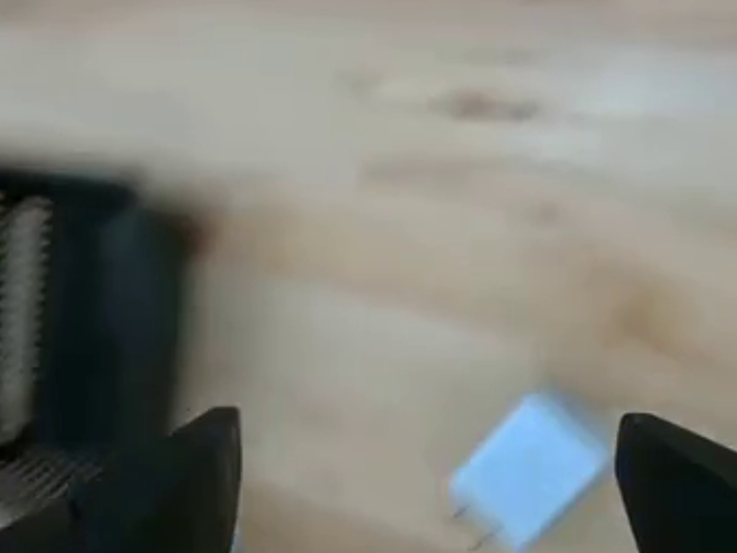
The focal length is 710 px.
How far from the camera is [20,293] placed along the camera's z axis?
0.34 metres

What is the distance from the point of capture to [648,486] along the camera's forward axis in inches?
3.73

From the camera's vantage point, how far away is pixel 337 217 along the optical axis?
0.29m

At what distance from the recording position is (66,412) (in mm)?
349

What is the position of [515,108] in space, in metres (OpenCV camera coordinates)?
(0.054, -0.061, 0.265)

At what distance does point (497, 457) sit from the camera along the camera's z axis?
24.5 cm

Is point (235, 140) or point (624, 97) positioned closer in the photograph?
point (624, 97)

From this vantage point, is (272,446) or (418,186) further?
(272,446)

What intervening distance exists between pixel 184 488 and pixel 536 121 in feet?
0.71

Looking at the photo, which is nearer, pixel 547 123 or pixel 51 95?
pixel 547 123

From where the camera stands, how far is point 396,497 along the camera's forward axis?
28.4 cm

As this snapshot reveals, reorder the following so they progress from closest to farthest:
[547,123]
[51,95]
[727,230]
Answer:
[727,230] → [547,123] → [51,95]

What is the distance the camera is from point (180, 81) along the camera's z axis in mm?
322

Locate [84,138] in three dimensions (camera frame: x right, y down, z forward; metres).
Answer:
(-0.136, -0.066, 0.344)

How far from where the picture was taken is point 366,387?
28.8cm

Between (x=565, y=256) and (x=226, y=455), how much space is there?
19.0 cm

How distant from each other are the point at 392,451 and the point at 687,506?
0.21m

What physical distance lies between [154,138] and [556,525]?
0.24m

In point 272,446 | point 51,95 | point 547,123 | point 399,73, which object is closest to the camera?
point 547,123

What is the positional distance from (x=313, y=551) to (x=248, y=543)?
0.03 metres

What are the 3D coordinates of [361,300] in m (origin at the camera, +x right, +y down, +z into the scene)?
(-0.003, 0.010, 0.289)

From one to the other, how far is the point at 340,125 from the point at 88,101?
13.4cm

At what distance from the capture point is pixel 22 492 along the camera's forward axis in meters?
0.32
